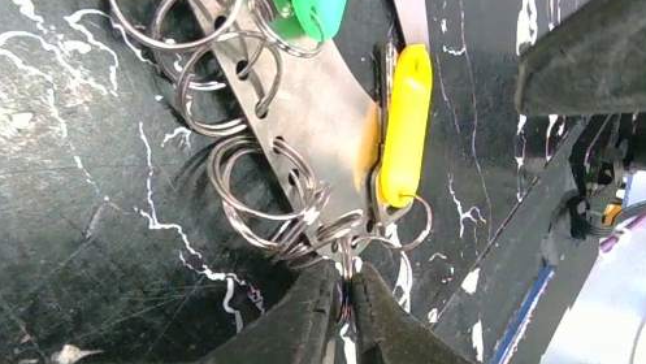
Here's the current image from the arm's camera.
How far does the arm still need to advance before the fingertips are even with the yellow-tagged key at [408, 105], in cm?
4.4

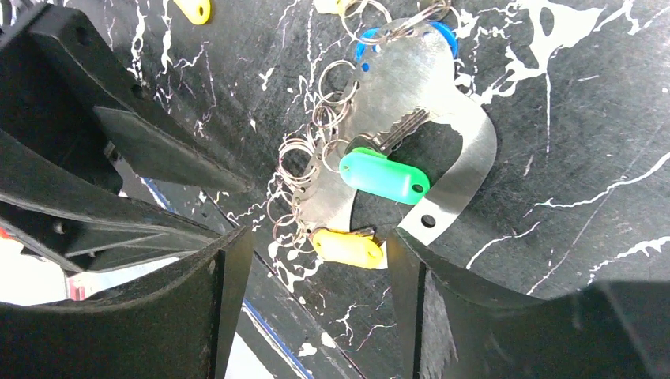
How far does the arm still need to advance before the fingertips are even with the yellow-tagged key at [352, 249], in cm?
2.8

